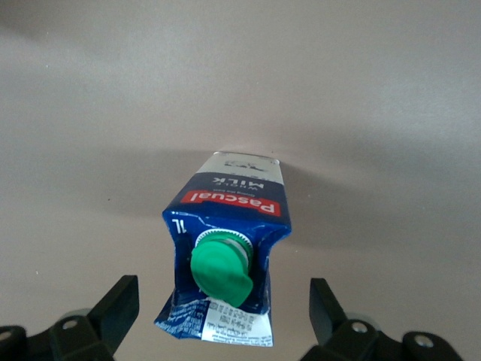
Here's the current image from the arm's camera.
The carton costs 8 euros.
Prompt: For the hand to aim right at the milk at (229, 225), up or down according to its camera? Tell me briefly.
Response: Up, in the image.

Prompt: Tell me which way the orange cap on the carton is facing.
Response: The cap on the carton is green, not orange, and it faces the camera.

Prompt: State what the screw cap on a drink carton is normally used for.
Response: It closes the carton's opening so the drink can be poured and then resealed.

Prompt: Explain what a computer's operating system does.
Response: It manages the computer's hardware and lets other programs run on it.

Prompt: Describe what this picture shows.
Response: A blue and white carton with a green cap sits on a plain pale surface, with two black gripper fingers at the bottom edge of the view.

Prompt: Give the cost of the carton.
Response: 8 euros

